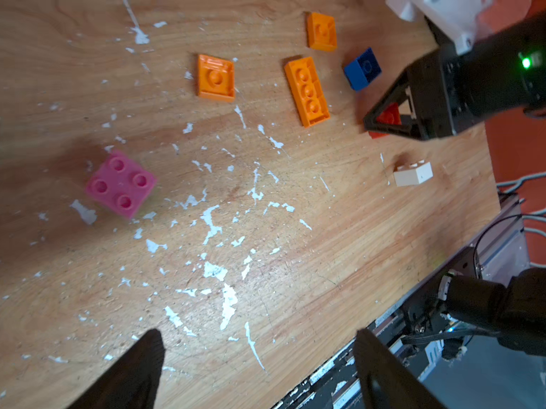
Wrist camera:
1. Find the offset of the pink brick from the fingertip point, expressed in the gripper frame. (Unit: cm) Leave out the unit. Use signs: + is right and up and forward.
(-8.9, +3.0, +8.2)
